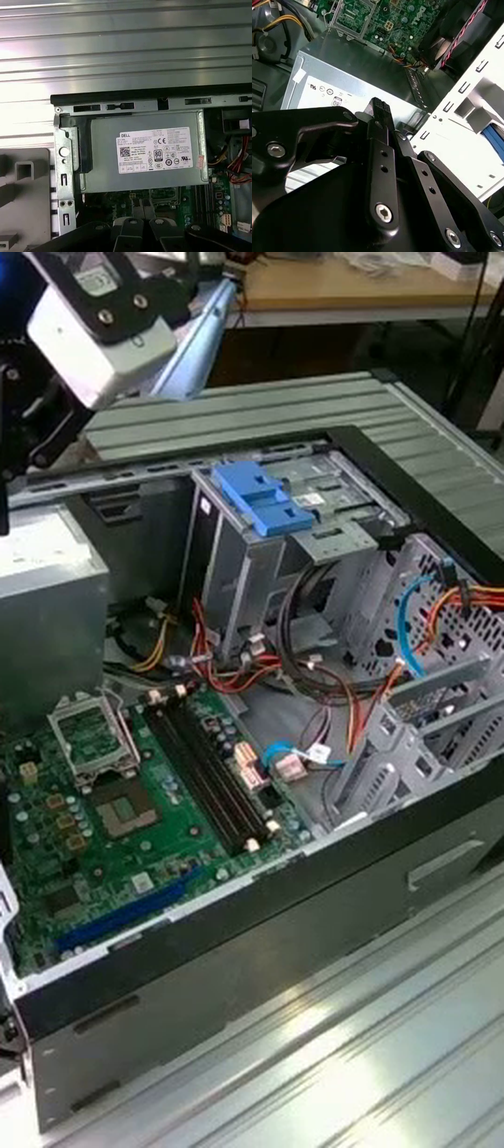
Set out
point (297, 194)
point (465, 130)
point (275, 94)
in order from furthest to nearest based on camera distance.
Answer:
point (465, 130) > point (275, 94) > point (297, 194)

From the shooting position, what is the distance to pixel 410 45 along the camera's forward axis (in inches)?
12.45

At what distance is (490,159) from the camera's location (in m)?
0.47

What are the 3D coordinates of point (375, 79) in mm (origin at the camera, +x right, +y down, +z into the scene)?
(-3, -49, 220)

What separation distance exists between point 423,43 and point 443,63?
8.1 centimetres

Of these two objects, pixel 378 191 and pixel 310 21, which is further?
pixel 310 21

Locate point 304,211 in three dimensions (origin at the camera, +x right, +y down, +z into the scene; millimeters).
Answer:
(-22, 26, 61)

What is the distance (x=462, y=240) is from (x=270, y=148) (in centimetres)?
7.1

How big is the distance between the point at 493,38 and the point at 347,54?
14.7 centimetres

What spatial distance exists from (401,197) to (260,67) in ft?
1.07

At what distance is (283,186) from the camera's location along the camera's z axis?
0.232 feet

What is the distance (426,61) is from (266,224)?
217 mm

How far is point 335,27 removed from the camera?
27.9cm

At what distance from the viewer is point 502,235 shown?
0.276 ft

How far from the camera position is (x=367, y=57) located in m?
0.27

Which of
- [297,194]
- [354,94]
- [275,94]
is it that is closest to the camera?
[297,194]

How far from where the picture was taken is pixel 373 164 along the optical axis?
3.27 inches

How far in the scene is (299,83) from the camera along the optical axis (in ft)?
0.66

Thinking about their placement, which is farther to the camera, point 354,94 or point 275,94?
point 275,94

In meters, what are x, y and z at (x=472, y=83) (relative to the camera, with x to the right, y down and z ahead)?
(0.083, -0.038, 0.186)

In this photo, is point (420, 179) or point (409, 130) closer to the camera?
point (420, 179)

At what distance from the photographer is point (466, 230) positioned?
91 millimetres

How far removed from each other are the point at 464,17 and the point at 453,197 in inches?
6.68
